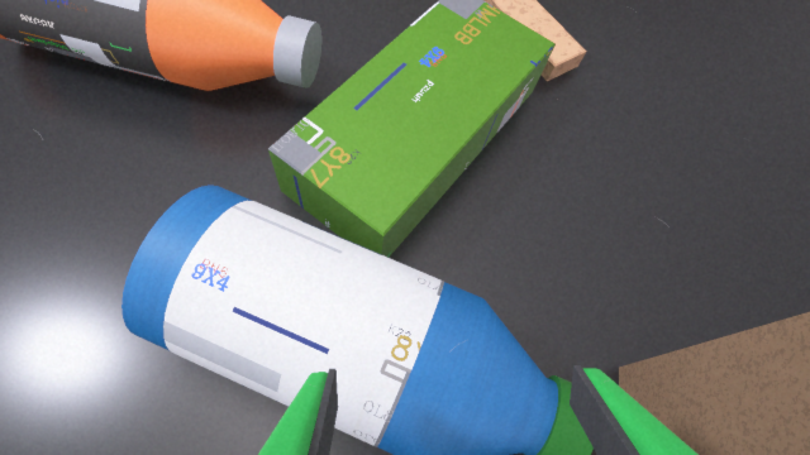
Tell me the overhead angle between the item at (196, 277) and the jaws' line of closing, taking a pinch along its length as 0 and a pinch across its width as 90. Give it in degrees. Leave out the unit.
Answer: 23
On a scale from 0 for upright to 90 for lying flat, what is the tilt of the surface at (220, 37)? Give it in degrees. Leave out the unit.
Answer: 38
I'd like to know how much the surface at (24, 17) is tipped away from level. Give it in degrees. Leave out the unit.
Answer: 72
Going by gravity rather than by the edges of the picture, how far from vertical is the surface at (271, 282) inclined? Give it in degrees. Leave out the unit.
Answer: 88
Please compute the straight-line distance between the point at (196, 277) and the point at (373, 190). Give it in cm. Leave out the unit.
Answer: 7.3
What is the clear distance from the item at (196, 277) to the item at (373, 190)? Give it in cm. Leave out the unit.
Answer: 0.7
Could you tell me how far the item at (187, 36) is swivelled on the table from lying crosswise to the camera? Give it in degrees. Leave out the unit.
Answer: 14
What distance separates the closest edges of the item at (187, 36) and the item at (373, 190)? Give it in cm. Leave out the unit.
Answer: 2.0
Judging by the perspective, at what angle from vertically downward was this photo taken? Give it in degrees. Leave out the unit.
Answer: 25
